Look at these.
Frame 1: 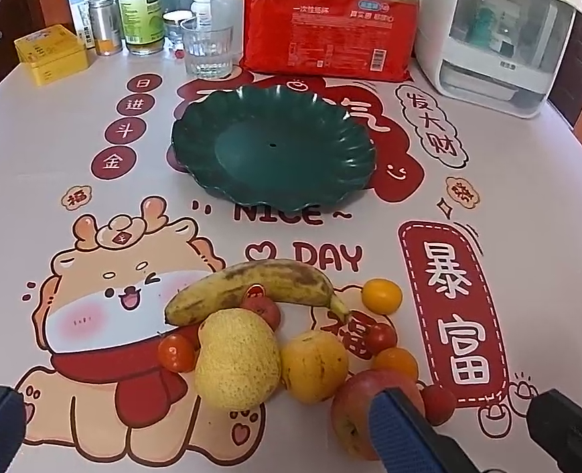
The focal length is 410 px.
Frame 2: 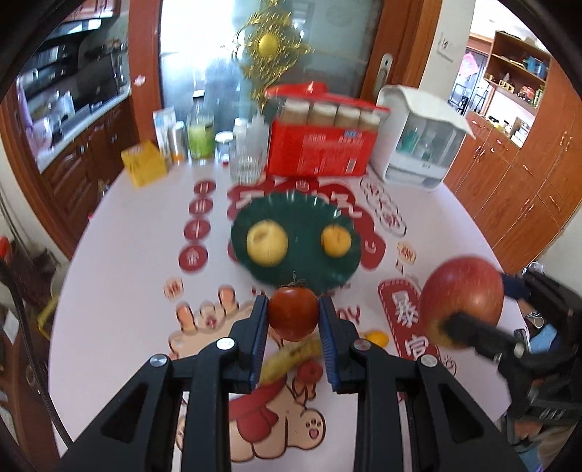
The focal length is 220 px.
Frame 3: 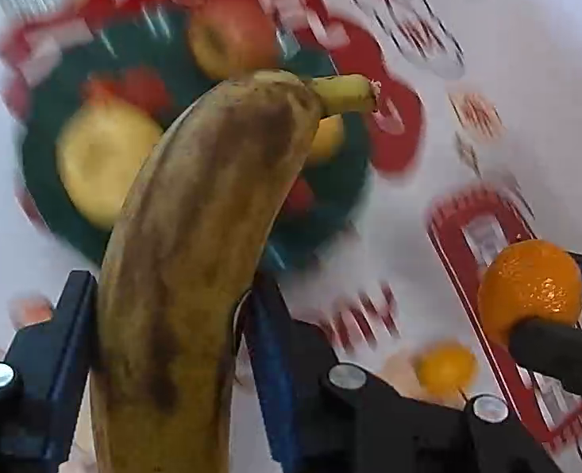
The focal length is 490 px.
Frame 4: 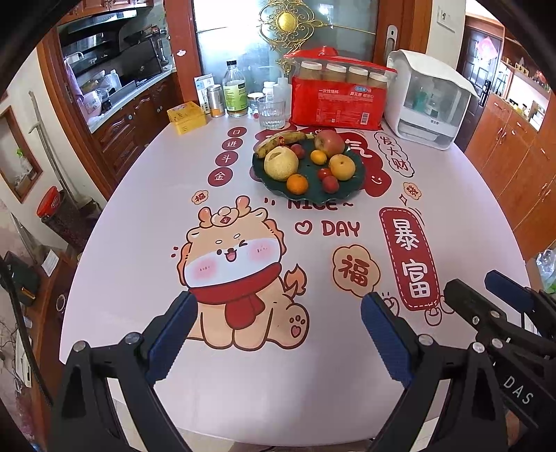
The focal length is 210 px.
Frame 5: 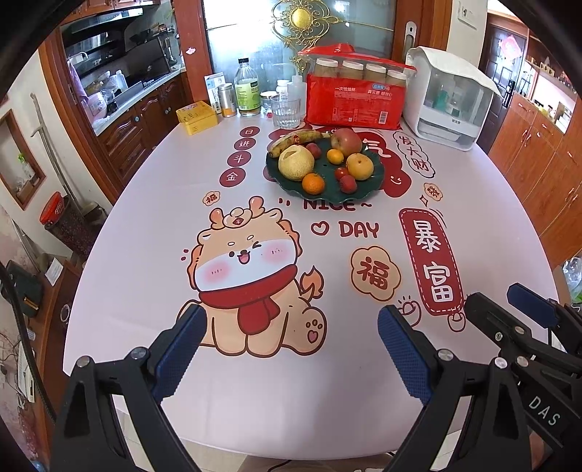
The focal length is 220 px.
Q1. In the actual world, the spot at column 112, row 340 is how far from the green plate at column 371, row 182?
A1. around 54.3 centimetres

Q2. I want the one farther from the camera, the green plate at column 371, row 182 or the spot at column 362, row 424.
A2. the green plate at column 371, row 182

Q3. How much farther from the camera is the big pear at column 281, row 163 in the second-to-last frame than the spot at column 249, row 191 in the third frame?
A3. 26.7 centimetres

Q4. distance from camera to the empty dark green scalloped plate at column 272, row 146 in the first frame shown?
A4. around 49.2 centimetres

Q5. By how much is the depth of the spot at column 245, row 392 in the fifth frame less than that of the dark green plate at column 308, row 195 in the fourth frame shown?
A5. 16.2 centimetres

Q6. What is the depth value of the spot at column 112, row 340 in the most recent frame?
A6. around 25.2 centimetres

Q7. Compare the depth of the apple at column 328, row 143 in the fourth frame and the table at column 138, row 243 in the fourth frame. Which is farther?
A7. the apple

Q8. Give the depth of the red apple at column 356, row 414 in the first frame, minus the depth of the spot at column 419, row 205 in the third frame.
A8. -9.8 centimetres

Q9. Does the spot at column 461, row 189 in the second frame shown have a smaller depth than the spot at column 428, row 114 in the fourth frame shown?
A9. no

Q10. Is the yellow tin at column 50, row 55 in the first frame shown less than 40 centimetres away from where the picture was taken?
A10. no

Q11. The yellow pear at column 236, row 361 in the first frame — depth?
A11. around 25.2 centimetres

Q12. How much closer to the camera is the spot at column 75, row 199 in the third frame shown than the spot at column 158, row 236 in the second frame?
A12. 13.2 centimetres

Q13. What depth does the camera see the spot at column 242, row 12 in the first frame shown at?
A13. around 57.8 centimetres

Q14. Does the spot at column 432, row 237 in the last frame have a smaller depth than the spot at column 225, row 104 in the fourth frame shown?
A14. yes

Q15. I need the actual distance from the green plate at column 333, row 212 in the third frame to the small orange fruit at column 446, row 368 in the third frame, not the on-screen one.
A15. around 12.0 centimetres

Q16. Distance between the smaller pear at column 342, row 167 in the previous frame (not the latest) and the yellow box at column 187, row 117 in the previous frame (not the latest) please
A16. around 49.3 centimetres

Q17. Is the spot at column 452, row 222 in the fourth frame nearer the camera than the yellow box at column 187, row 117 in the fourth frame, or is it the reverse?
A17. the spot at column 452, row 222 in the fourth frame

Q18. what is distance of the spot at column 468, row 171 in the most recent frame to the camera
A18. around 46.6 centimetres

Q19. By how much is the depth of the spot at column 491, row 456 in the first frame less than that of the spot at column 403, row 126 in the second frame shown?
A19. 16.3 centimetres

